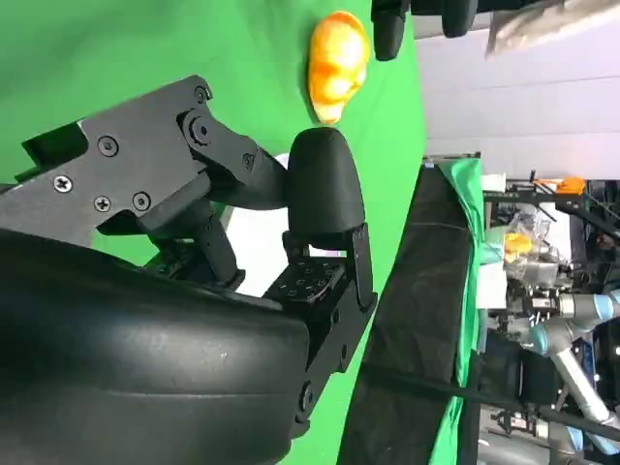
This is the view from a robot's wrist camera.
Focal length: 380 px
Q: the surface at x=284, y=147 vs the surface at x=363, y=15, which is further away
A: The surface at x=363, y=15.
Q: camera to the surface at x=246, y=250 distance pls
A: Roughly 31.0 centimeters.
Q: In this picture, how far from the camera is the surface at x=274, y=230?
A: Roughly 34.3 centimeters.
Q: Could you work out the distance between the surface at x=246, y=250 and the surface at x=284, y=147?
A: Roughly 10.7 centimeters.
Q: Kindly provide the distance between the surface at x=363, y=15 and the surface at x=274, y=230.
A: Roughly 33.1 centimeters.
